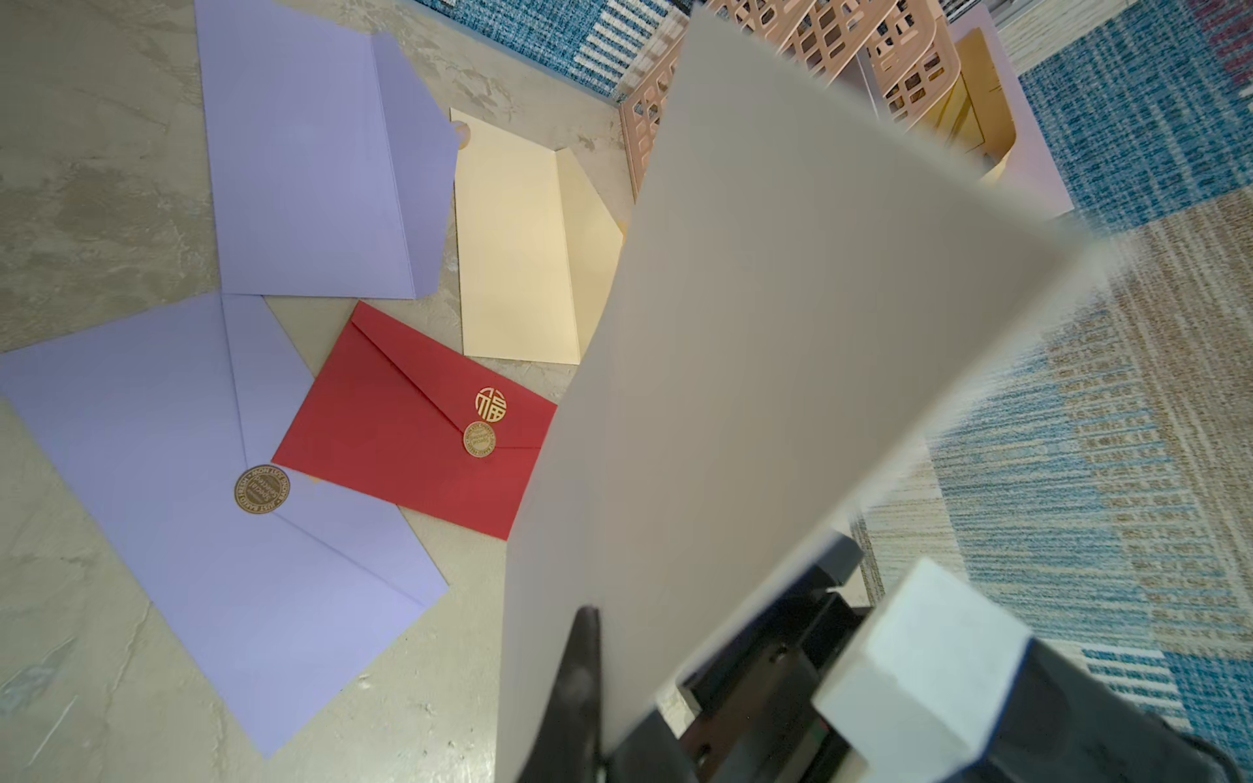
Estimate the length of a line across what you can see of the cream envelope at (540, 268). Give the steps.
Physical size ≈ 21.3 cm
Opposite edges: (535, 143), (545, 361)
Apparent size = √((545 - 535)² + (361 - 143)²) = 218 px
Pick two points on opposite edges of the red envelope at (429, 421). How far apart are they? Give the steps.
Physical size ≈ 10.6 cm
Opposite edges: (388, 500), (464, 357)
Apparent size = √((464 - 388)² + (500 - 357)²) = 162 px
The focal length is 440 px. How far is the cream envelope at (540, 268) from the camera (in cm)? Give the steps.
Distance from the camera = focal length × physical size / apparent size = 440 × 21.3 / 218 = 43.0 cm
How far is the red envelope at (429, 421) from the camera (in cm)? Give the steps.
Distance from the camera = focal length × physical size / apparent size = 440 × 10.6 / 162 = 28.8 cm
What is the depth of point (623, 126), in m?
0.537
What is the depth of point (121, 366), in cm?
22.2
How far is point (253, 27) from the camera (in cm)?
30.4
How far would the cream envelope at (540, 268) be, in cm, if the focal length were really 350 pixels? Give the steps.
Distance from the camera = focal length × physical size / apparent size = 350 × 21.3 / 218 = 34.2 cm
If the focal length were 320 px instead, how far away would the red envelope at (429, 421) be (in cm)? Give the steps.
Distance from the camera = focal length × physical size / apparent size = 320 × 10.6 / 162 = 20.9 cm
